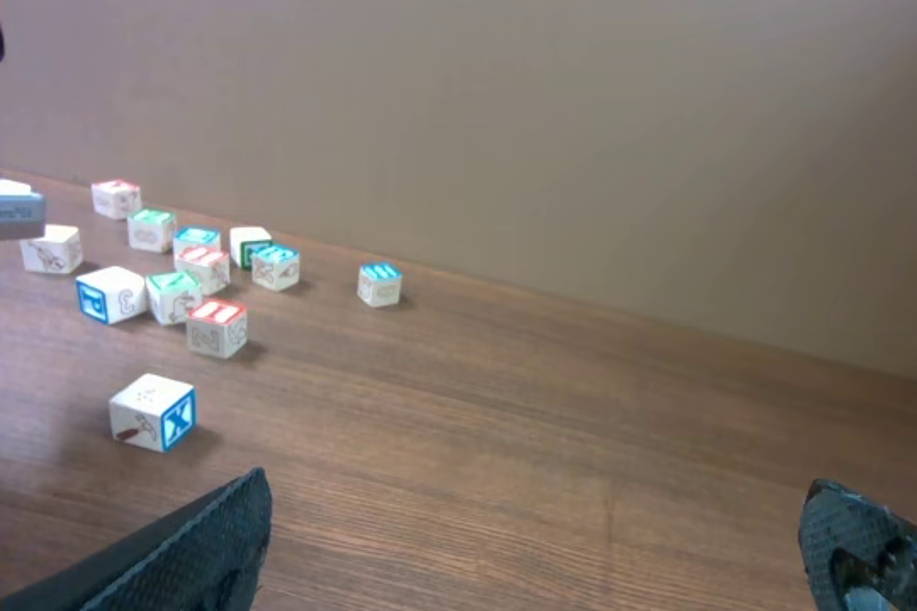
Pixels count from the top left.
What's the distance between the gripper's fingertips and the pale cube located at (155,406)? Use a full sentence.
The Euclidean distance from the gripper fingertips to the pale cube located at (155,406) is 0.299 meters.
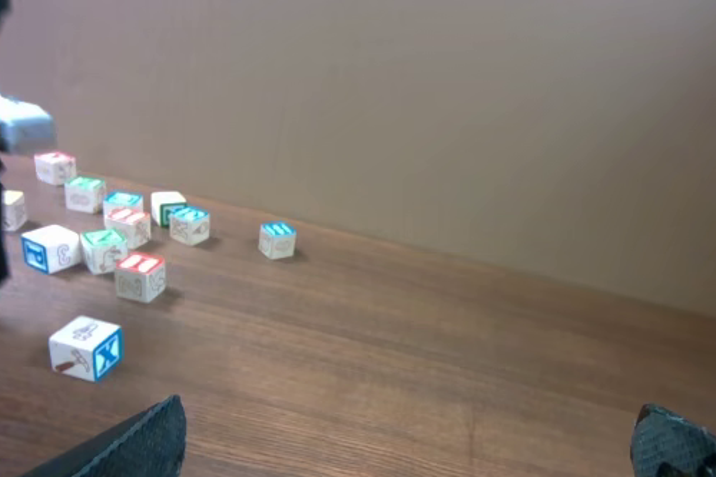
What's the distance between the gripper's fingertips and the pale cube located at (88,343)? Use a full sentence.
The Euclidean distance from the gripper fingertips to the pale cube located at (88,343) is 0.299 meters.
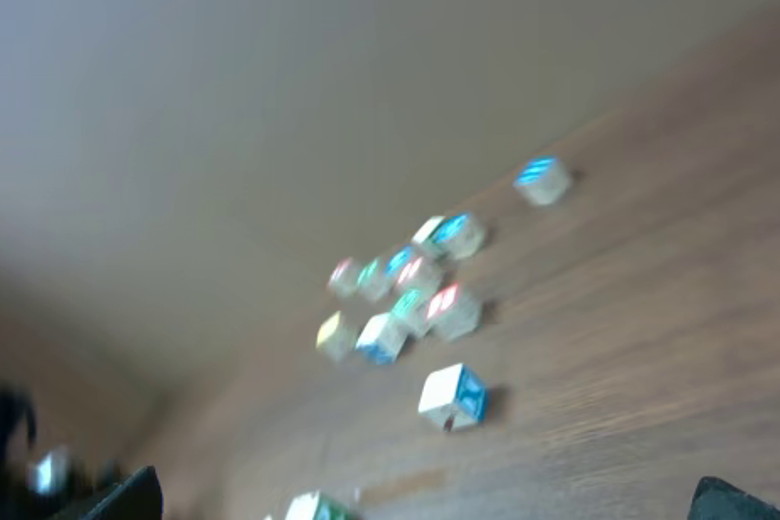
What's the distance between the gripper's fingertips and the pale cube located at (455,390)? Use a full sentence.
The Euclidean distance from the gripper fingertips to the pale cube located at (455,390) is 0.255 meters.
